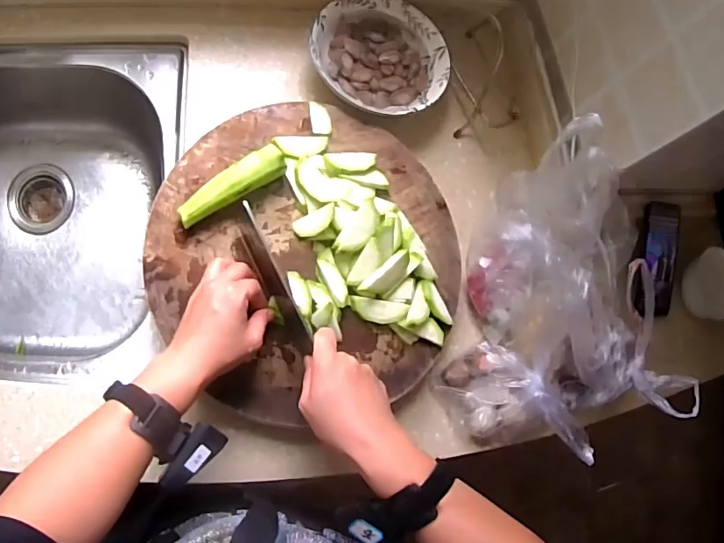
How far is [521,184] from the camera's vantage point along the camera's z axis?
1.786 ft

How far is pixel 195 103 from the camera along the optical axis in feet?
2.005

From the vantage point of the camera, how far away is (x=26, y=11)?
0.532m

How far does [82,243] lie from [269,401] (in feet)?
1.364

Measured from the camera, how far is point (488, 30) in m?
0.680

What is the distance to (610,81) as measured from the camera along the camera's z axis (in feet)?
1.866

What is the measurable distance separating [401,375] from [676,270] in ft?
1.573

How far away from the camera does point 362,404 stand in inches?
17.34

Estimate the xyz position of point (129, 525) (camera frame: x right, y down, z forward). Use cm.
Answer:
(-22.8, 27.6, 47.9)

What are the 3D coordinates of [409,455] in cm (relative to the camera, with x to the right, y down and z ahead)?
(4.0, 15.1, 42.1)

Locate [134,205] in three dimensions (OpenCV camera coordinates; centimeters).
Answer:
(-34.1, -9.2, 75.5)

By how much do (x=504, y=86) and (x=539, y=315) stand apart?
31.0cm

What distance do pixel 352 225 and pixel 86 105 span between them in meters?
0.507

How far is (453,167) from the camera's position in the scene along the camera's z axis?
67.4 cm

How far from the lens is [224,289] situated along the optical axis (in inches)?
18.03

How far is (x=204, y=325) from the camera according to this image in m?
0.445
